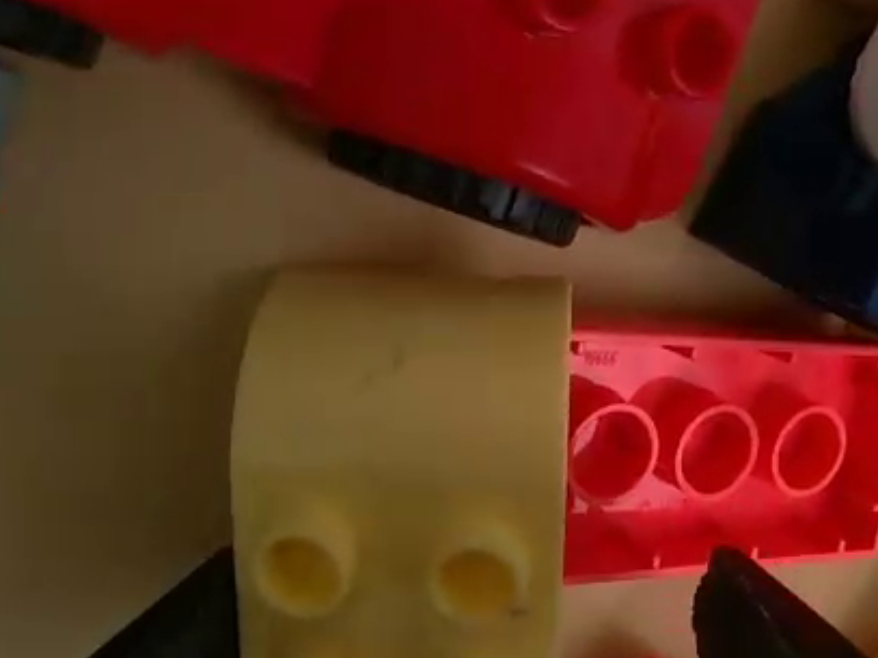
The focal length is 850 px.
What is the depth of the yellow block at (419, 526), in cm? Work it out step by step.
True size ≈ 3.1 cm
Endpoints: (233, 520), (561, 532)
Apparent size = √((561 - 233)² + (532 - 520)²) = 328 px
Distance = focal length · true size / apparent size = 850 · 3.1 / 328 = 8.0 cm
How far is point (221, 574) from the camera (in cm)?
8.3
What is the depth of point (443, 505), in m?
0.080
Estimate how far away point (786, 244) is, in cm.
10.3
